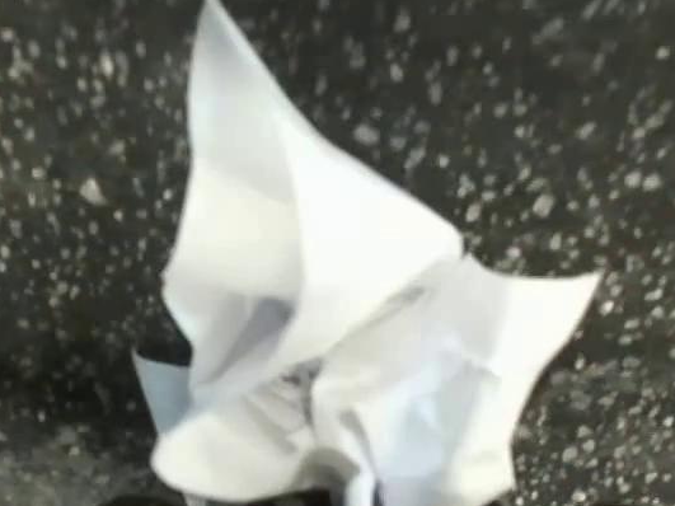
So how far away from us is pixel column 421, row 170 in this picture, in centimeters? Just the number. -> 15.4
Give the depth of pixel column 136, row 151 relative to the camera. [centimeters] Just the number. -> 14.6
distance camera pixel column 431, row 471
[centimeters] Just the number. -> 12.4
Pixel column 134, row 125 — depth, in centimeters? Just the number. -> 14.4
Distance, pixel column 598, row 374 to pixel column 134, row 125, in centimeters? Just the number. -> 9.4
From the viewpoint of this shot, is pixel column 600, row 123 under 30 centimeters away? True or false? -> true
